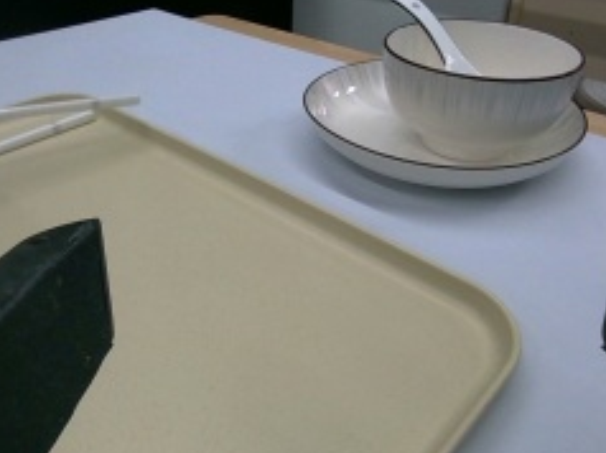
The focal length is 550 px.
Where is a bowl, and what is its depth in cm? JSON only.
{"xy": [474, 115], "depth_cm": 29.7}
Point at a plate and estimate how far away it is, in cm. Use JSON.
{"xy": [365, 115], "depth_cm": 39.6}
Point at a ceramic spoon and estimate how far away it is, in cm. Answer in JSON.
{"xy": [411, 6], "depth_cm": 37.1}
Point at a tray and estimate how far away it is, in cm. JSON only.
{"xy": [311, 360], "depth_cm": 21.4}
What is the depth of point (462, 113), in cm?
29.8
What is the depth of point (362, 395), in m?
0.20
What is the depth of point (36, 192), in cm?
31.6
